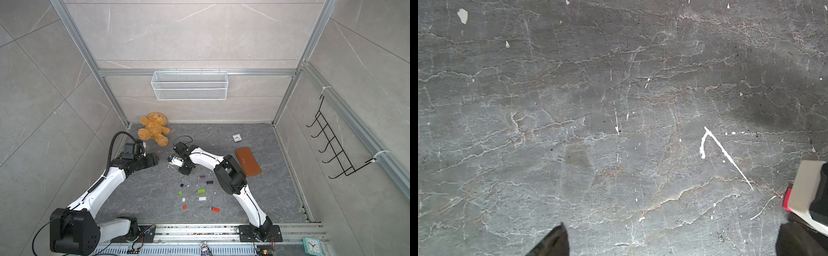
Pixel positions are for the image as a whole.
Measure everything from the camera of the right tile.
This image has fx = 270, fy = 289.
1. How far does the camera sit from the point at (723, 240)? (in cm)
23.1
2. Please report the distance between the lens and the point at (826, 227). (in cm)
12.9
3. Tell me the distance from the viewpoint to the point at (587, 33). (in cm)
21.8
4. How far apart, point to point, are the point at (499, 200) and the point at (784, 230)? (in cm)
18.7
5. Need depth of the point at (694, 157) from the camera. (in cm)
22.8
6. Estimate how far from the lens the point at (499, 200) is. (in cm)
21.4
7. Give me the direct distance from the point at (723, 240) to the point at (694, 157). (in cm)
7.1
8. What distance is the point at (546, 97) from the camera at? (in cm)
21.6
